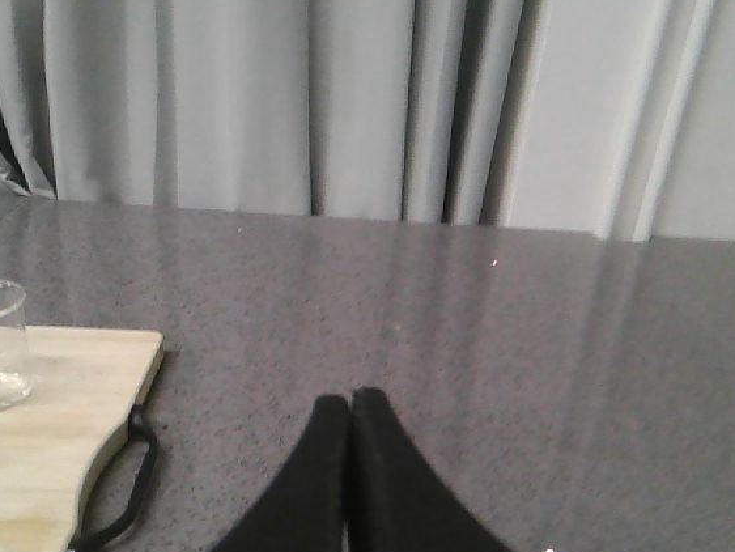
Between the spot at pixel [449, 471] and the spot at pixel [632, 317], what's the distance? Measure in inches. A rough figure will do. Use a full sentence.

A straight line from the spot at pixel [449, 471] to the spot at pixel [632, 317] would be 12 in long.

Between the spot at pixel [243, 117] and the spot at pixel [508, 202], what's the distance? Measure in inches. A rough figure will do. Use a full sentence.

A straight line from the spot at pixel [243, 117] to the spot at pixel [508, 202] would be 13 in long.

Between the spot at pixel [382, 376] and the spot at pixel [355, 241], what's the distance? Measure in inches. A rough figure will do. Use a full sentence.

A straight line from the spot at pixel [382, 376] to the spot at pixel [355, 241] would be 10 in long.

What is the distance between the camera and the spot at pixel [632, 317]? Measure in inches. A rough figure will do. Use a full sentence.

The range from the camera to the spot at pixel [632, 317] is 23 in.

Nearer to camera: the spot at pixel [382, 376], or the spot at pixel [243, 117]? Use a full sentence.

The nearer to the camera, of the spot at pixel [382, 376] and the spot at pixel [243, 117], is the spot at pixel [382, 376].

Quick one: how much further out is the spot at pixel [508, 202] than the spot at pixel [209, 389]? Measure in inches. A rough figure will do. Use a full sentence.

The spot at pixel [508, 202] is more remote from the camera than the spot at pixel [209, 389] by 14 in.

